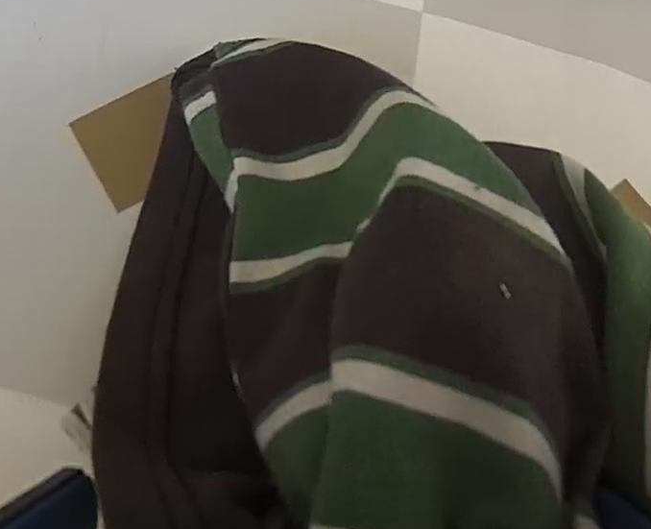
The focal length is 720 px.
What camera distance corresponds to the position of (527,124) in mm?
264

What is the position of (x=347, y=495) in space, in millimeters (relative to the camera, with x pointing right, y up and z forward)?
(4, -38, 114)

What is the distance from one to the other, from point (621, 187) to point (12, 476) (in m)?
0.229

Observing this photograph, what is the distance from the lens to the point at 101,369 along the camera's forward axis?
179mm

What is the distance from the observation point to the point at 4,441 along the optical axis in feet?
0.572

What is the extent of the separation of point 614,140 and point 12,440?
24.0 centimetres

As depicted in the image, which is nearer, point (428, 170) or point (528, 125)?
point (428, 170)

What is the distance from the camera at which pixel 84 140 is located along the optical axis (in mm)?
229

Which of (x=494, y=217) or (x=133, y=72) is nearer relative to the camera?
(x=494, y=217)

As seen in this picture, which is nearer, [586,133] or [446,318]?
[446,318]

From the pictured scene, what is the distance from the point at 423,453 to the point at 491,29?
22.4 cm

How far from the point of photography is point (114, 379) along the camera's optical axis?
176mm

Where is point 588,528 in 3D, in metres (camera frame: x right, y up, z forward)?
(0.048, -0.048, 0.118)

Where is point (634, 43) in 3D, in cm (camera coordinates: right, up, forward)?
(14.4, 10.6, 30.4)

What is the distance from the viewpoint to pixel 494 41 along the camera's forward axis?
28.5 centimetres

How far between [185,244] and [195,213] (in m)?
0.011

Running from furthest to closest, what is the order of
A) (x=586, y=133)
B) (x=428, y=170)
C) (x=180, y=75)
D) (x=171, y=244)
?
(x=586, y=133), (x=180, y=75), (x=171, y=244), (x=428, y=170)

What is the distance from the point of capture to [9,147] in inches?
8.80

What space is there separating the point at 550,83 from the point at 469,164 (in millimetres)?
151

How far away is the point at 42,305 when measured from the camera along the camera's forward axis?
0.646 ft

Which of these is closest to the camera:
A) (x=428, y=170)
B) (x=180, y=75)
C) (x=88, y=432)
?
(x=428, y=170)

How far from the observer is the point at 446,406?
11.9 centimetres

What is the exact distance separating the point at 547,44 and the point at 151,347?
213mm
